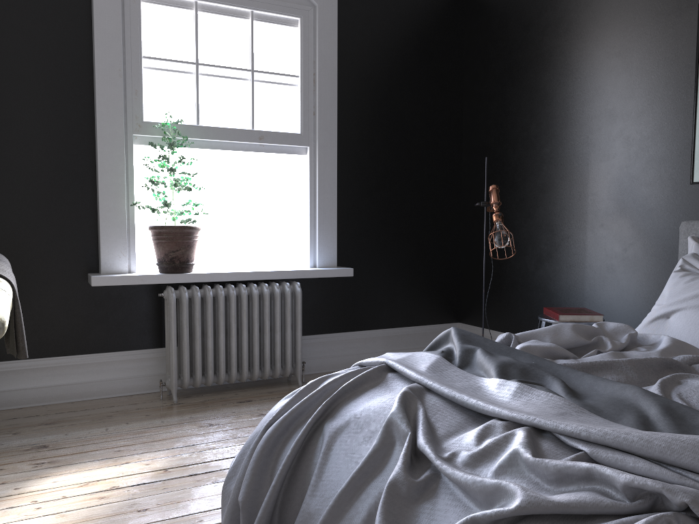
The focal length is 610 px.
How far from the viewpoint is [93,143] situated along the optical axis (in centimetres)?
429

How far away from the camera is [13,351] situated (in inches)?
119

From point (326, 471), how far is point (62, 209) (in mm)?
3142

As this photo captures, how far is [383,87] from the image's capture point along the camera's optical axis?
5.32 m

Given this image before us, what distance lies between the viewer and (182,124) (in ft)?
14.6

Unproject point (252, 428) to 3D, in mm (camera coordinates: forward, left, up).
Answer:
(3753, 599, -960)

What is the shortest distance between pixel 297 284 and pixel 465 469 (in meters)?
3.20

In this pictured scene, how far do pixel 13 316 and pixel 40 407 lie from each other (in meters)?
1.45

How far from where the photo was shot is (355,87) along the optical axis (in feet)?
17.0

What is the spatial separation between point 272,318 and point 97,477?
6.34ft

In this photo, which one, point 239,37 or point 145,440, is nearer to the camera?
point 145,440

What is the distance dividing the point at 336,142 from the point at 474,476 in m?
3.87

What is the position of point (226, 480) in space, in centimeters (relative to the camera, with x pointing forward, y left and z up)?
(239, 48, -82)

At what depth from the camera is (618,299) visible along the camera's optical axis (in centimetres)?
426

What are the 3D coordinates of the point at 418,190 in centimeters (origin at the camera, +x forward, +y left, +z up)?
(556, -64, 77)

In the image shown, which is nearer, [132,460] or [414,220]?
[132,460]

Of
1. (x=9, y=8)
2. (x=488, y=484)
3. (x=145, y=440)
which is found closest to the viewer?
(x=488, y=484)

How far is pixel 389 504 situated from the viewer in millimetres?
1623

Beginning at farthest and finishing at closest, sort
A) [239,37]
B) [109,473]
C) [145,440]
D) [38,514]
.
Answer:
1. [239,37]
2. [145,440]
3. [109,473]
4. [38,514]

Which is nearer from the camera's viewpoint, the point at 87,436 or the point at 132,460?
the point at 132,460

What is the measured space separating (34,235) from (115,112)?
1015 mm

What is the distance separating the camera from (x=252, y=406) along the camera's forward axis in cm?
422

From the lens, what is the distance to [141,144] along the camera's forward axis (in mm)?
4382
